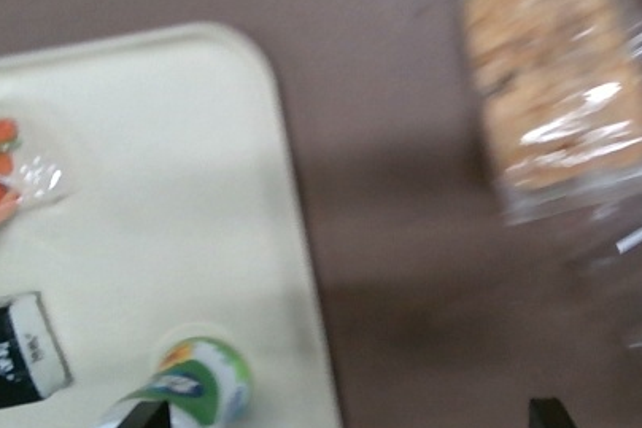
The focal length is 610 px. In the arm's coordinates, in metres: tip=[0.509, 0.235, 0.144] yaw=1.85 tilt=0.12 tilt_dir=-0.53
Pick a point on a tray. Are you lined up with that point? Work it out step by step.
Tray: at (177, 241)
Spot straight below the gripper: (403, 234)
Offset right in the image ≈ -0.118 m
Offset up in the image ≈ -0.003 m
Image right, in the arm's axes = (cos(yaw), sin(yaw)) = (cos(1.85), sin(1.85)) = (-0.276, 0.961)
Image up, in the arm's axes = (-sin(yaw), cos(yaw)) = (-0.961, -0.276)
Move = offset right × image right + offset up × image up = -0.118 × (-0.276, 0.961) + (-0.003) × (-0.961, -0.276) = (0.035, -0.113) m
Target = tip + move = (0.509, 0.235) + (0.035, -0.113) = (0.544, 0.122) m
Length of the move = √(0.035² + (-0.113)²) = 0.118 m
Lined up (within 0.02 m)? 0.118 ≥ 0.02, so no
